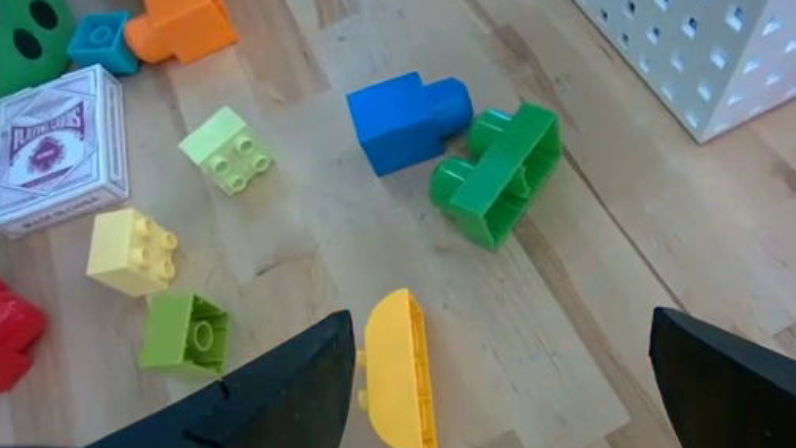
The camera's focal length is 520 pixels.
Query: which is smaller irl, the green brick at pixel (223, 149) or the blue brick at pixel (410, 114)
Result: the green brick
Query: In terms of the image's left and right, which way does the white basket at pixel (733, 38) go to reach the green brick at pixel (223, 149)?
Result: left
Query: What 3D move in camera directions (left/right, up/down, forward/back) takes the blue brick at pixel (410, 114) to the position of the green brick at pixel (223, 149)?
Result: left 9.5cm, down 1.5cm and forward 0.9cm
